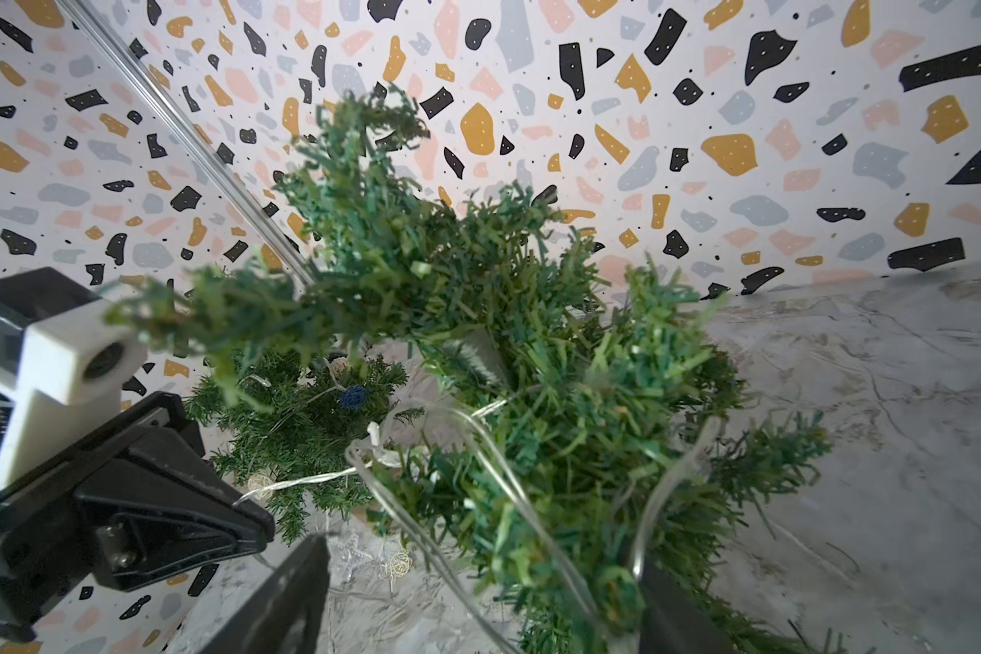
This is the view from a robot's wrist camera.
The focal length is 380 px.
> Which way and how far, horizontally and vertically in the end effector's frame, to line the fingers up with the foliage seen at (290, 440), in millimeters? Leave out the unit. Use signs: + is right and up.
(-206, -210)
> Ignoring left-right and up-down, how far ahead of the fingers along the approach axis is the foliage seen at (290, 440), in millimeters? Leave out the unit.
280
